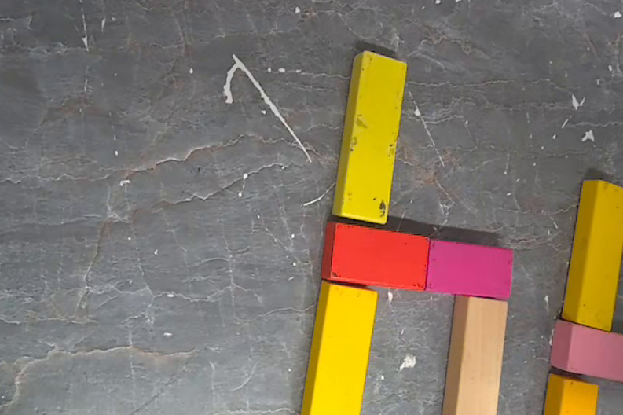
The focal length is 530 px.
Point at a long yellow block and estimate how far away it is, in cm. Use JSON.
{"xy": [375, 96], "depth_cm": 29.8}
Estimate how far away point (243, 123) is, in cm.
28.6
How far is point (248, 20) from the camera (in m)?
0.291
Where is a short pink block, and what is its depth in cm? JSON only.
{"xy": [465, 269], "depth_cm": 31.0}
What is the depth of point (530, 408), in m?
0.340
